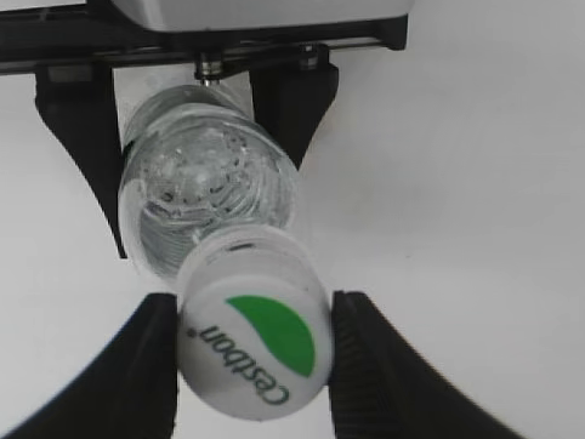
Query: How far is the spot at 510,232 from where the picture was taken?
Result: 12.7in
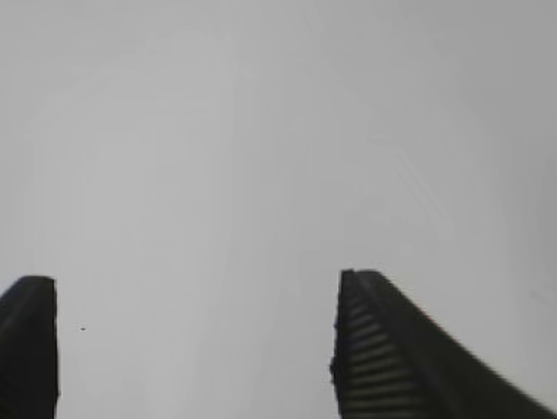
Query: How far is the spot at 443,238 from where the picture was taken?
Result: 16.4in
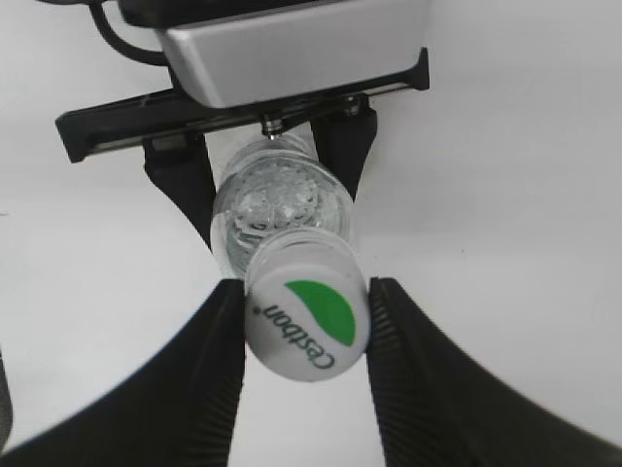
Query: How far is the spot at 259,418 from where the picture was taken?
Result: 12.6in
